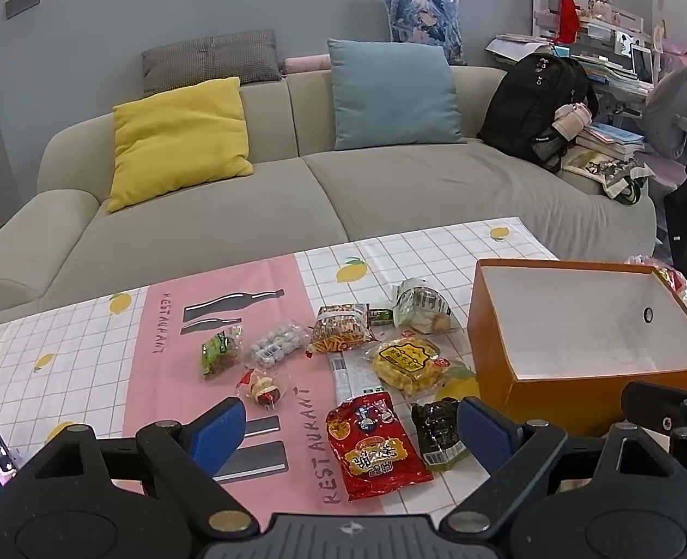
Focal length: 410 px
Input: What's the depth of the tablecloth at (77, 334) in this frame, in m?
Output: That's 0.608 metres.
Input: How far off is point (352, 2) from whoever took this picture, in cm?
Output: Around 131.9 centimetres.
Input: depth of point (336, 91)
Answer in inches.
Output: That's 49.4 inches.
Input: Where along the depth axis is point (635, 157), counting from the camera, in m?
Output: The camera is 1.056 metres from point (635, 157).
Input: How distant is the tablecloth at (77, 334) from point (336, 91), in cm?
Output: approx 107.0 centimetres
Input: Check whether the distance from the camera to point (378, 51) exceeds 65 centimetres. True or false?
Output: True
